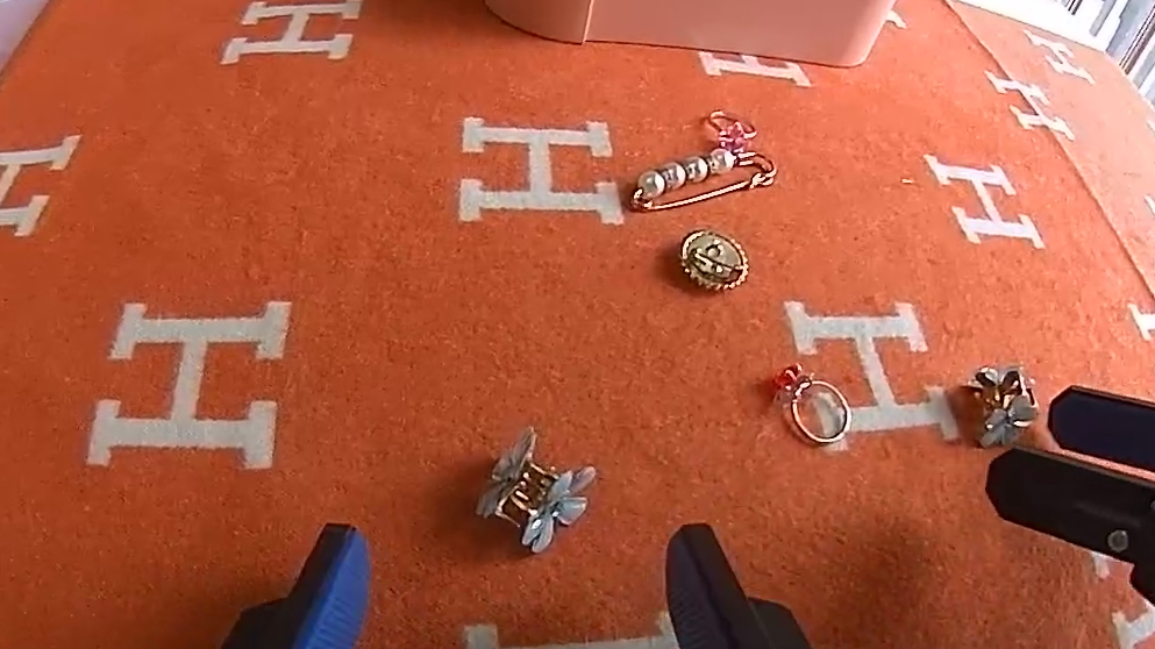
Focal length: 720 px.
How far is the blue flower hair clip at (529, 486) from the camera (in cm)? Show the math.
Actual size ≈ 2.0 cm
Edges: (497, 462), (574, 521)
Size in pixels = sqrt((574 - 497)^2 + (521 - 462)^2) = 97 px
Depth = focal length * actual size / size in pixels = 720 * 2.0 / 97 = 14.8 cm
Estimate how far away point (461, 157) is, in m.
0.204
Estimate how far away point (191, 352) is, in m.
0.158
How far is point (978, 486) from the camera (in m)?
0.160
